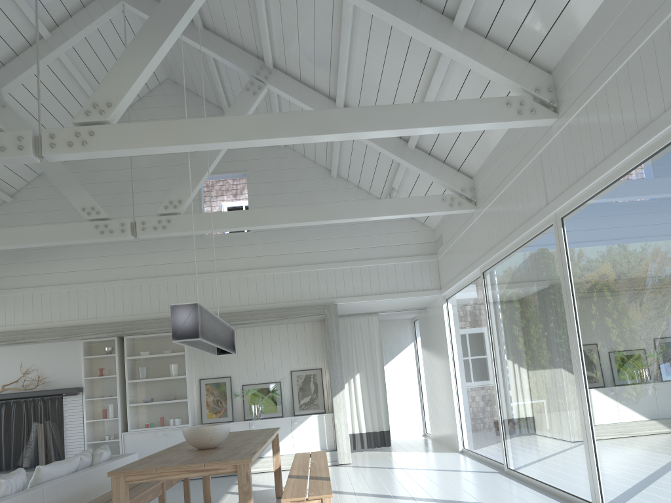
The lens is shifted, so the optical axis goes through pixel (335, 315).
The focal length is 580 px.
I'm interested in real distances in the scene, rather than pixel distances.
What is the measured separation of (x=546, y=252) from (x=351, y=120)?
2.05 m

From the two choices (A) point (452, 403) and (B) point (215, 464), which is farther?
(A) point (452, 403)

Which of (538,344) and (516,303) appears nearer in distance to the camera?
(538,344)

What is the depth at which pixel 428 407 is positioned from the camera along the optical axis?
10848 mm

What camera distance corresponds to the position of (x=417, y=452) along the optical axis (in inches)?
362

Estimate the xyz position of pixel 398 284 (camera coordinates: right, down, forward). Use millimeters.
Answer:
(976, -473, 9013)

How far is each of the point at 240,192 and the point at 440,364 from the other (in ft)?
19.8

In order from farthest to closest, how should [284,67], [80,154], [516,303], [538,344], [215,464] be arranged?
[284,67], [516,303], [538,344], [80,154], [215,464]

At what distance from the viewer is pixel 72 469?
214 inches

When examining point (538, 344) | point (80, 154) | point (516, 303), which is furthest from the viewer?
point (516, 303)

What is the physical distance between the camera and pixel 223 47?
6.96m

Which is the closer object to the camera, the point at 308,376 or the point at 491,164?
the point at 491,164

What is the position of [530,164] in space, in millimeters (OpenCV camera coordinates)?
(1739, -1346, 5152)

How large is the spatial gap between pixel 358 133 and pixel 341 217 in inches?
90.3

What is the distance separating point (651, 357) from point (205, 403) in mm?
6797

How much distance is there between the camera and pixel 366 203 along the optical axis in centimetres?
678

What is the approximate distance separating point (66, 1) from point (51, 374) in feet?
16.8

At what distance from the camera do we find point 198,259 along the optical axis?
895cm

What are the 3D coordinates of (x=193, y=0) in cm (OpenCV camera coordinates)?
(-111, -247, 454)

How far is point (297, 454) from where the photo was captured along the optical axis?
631 centimetres

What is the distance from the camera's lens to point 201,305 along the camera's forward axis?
4.38 metres

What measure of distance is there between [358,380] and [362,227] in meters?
2.72

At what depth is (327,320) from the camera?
347 inches
